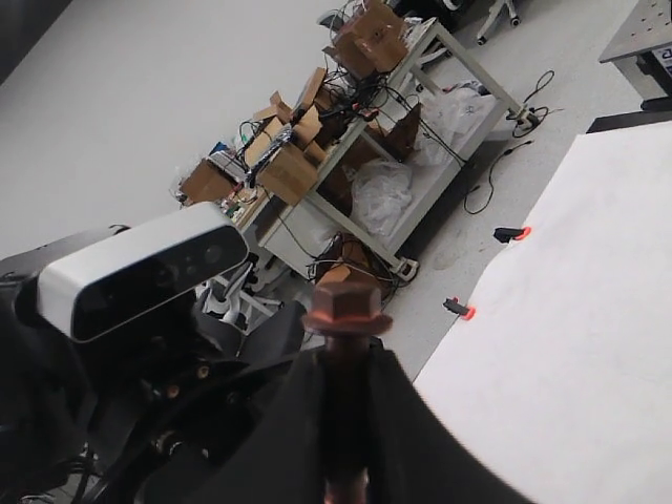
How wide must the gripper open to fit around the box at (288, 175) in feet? 0.6ft
